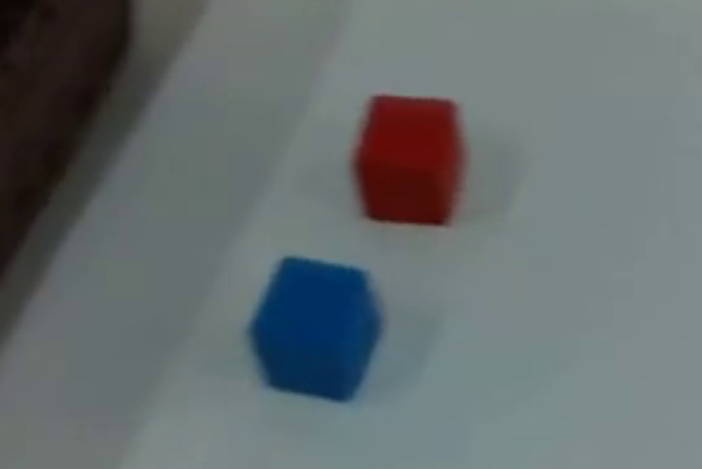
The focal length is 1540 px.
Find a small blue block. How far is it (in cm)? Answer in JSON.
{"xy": [318, 328], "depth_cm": 46.1}
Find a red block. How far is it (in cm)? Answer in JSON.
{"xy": [414, 158], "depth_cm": 49.5}
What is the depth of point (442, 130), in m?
0.50
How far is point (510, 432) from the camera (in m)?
0.47
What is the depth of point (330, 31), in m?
0.57
